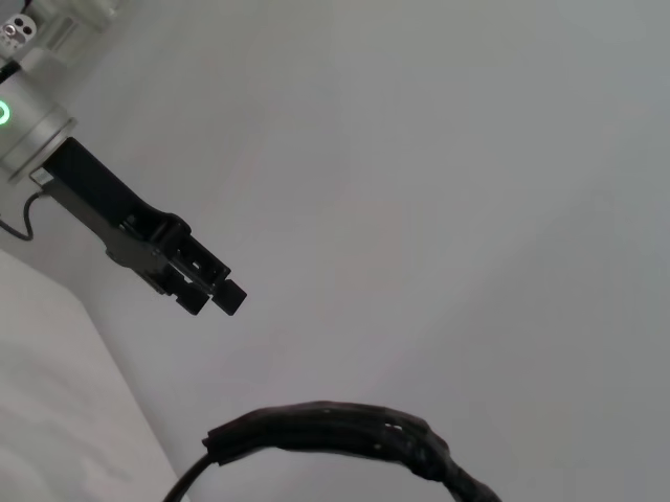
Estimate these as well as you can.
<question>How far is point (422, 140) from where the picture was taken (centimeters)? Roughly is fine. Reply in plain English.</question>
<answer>Point (422, 140) appears at a camera distance of 63 cm.</answer>
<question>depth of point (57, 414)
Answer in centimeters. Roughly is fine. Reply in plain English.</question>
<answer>The distance from the camera to point (57, 414) comes out to 54 cm.</answer>
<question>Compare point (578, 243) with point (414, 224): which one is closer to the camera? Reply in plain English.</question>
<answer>Checking point (578, 243) against point (414, 224), the one with less depth is point (578, 243).</answer>
